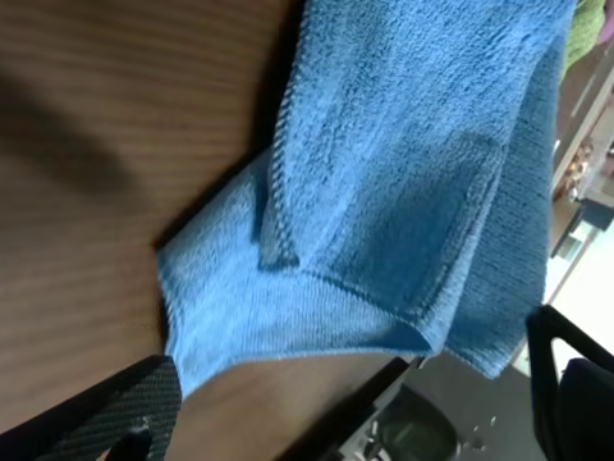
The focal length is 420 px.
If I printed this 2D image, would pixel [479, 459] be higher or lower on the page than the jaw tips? Pixel [479, 459] is lower in the 2D image.
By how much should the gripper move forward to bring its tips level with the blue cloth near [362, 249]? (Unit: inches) The blue cloth near [362, 249]: 4 inches.
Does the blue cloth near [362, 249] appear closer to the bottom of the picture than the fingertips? No.
